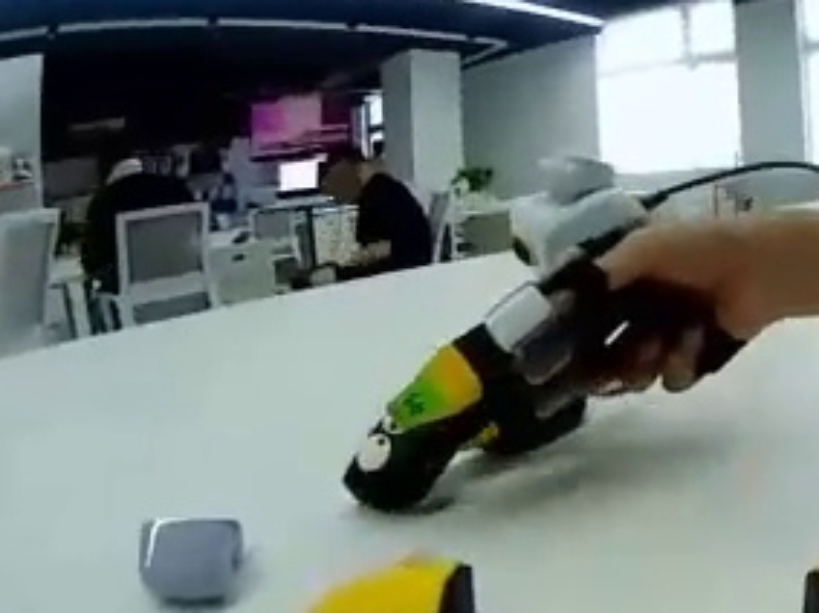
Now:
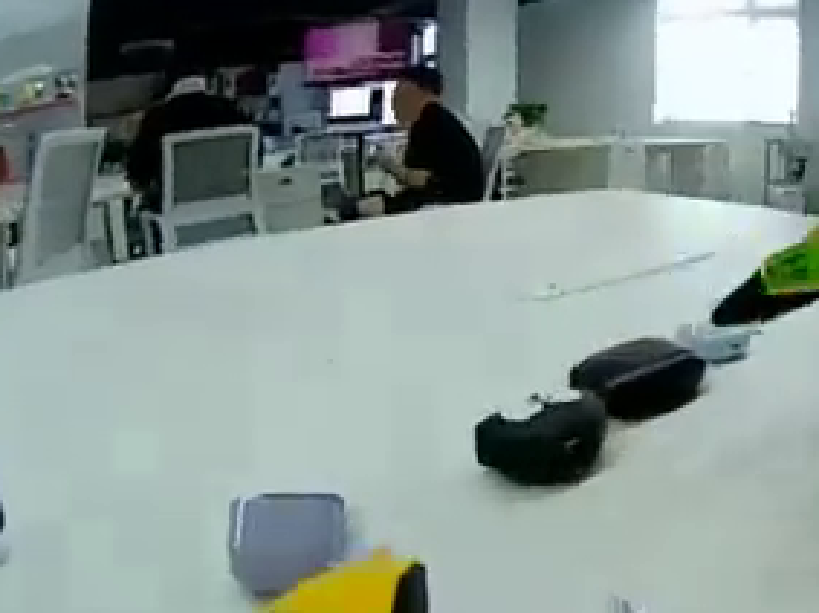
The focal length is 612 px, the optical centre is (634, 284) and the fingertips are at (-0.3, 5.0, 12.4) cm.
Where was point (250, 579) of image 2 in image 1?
[162, 591]
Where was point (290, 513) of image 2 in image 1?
[194, 536]
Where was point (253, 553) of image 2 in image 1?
[162, 570]
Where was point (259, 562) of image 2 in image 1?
[168, 578]
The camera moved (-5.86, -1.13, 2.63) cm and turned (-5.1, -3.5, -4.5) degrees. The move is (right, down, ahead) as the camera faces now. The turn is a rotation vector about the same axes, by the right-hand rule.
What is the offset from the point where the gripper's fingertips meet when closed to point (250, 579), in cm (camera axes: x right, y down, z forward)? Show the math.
Match in image 1: (162, 591)
Lens distortion: too large to triangulate
Depth by eye ≈ 18.1 cm
Right of the camera ≈ -14.8 cm
Down from the camera ≈ 11.4 cm
From the fingertips = (right, down, depth) - fingertips = (-14.8, 11.4, 18.1) - (-0.3, 5.0, 12.4) = (-14.5, 6.4, 5.7) cm
Between the fingers? no
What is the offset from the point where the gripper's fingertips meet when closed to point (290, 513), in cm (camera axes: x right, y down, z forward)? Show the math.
Match in image 1: (194, 536)
Lens distortion: too large to triangulate
Depth by eye ≈ 20.1 cm
Right of the camera ≈ -13.6 cm
Down from the camera ≈ 9.0 cm
From the fingertips = (right, down, depth) - fingertips = (-13.6, 9.0, 20.1) - (-0.3, 5.0, 12.4) = (-13.3, 4.0, 7.7) cm
Between the fingers? no
